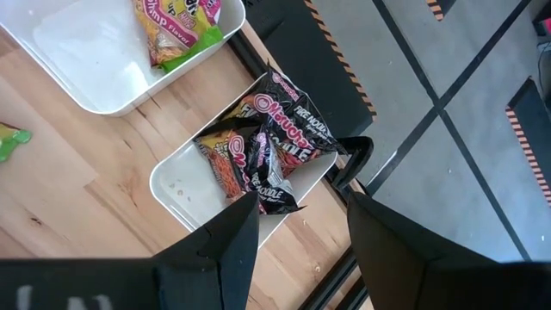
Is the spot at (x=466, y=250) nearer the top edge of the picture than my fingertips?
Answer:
No
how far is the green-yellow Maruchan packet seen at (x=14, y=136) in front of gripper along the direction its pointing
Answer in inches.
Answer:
Approx. 6.5 in
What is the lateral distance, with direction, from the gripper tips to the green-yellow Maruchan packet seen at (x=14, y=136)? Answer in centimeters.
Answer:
27.3 cm to the left
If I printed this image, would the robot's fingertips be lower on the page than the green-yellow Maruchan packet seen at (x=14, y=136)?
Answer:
Yes
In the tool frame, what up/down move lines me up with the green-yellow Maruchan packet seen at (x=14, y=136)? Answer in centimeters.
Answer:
2.1 cm down
